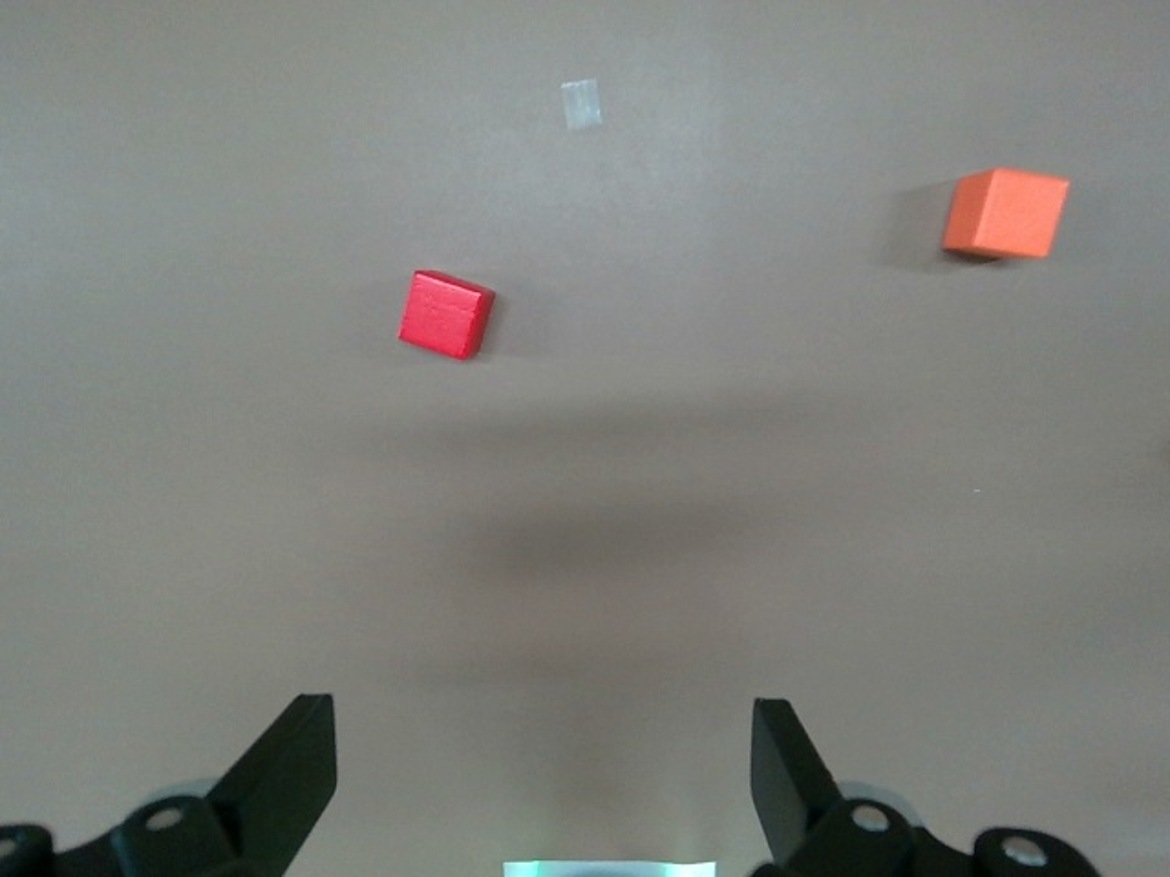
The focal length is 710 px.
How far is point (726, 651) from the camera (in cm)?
59.1
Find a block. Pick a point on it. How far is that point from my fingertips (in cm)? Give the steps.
Where the fingertips would meet: pixel (546, 714), depth ≈ 16.4 cm
Block: pixel (1006, 209), depth ≈ 45.5 cm
Ahead = object depth - fingertip depth = 45.5 - 16.4 = 29.1 cm
Right of the fingertips ≈ 28.0 cm
Down from the fingertips ≈ -21.6 cm
Straight-line distance = √(ahead² + right² + down²) = √(29.1² + 28.0² + (-21.6)²) = 45.8 cm
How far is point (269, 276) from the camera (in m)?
0.522
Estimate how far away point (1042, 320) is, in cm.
51.4
